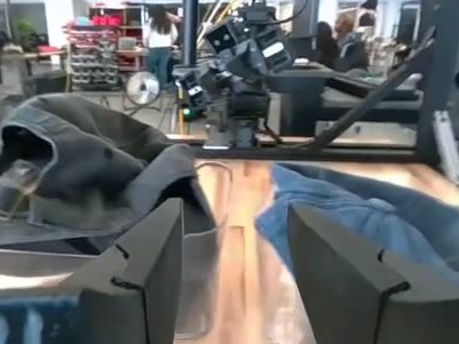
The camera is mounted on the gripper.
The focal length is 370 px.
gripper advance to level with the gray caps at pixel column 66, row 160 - 13.1 cm
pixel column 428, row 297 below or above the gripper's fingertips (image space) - Below
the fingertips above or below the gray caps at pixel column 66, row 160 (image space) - Below
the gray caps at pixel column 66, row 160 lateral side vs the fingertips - Left
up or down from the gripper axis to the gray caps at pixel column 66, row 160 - Down
